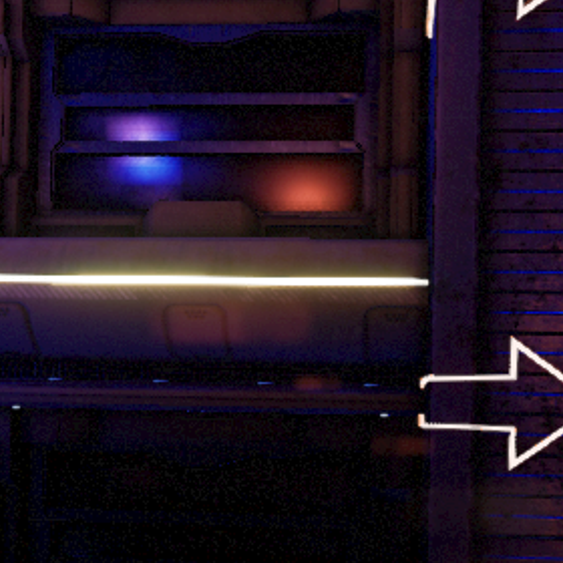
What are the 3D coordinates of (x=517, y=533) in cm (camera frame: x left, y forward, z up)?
(-205, 508, -218)

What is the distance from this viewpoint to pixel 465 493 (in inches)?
198

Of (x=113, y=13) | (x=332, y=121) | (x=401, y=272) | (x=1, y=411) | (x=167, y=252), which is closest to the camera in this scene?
(x=401, y=272)

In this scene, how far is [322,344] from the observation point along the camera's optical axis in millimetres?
6074

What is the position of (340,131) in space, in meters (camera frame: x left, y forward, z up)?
(-0.71, 7.65, 1.59)

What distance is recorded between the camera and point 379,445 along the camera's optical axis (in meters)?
6.36

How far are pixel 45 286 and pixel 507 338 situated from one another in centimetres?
433

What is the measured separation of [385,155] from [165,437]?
386 cm

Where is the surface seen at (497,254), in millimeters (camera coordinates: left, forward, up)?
(-1924, 5650, 209)

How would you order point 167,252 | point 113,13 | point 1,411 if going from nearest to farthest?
point 167,252 → point 1,411 → point 113,13

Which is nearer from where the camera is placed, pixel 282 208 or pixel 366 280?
pixel 366 280

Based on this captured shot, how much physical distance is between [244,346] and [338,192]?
7.50 feet

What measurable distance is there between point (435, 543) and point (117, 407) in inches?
134

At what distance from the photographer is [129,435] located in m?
7.18

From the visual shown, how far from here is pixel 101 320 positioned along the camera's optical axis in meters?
6.36

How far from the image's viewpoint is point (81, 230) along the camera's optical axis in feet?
25.2

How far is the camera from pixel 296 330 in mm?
6062

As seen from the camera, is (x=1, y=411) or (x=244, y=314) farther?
(x=1, y=411)

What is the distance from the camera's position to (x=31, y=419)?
23.6ft

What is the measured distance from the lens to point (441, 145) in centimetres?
571

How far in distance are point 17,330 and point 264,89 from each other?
12.4ft

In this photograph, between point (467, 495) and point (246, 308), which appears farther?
point (246, 308)

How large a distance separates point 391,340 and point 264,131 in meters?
3.09
